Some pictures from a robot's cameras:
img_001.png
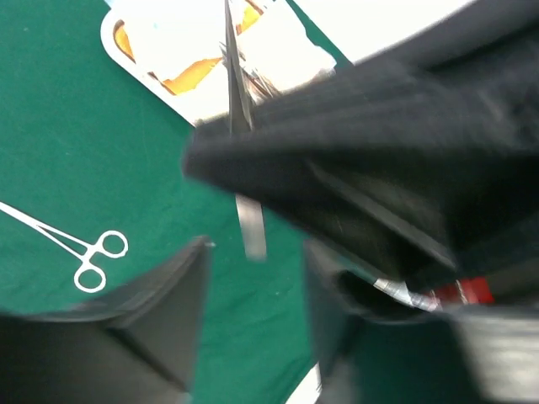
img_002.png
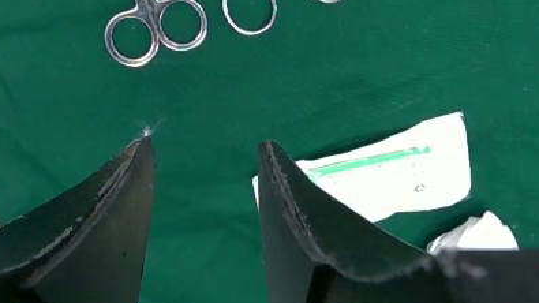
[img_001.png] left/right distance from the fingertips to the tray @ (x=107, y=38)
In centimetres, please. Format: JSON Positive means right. {"right_cm": -17.9}
